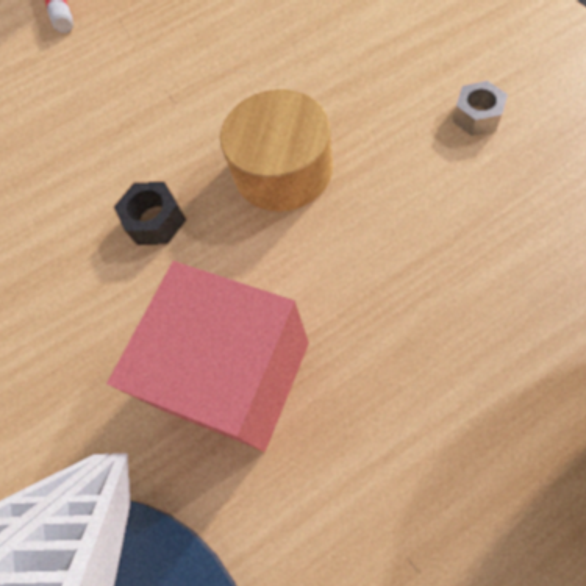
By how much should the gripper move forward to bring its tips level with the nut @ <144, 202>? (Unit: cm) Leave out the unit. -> 5.9
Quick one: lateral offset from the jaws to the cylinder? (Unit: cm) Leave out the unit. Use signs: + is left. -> -3.8
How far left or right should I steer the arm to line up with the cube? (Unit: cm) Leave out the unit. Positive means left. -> -2.6
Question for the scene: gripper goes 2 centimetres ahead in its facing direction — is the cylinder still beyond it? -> yes
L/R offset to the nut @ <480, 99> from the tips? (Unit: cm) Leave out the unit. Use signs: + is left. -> -11.0
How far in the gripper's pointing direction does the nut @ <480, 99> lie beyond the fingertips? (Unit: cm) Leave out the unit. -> 6.8
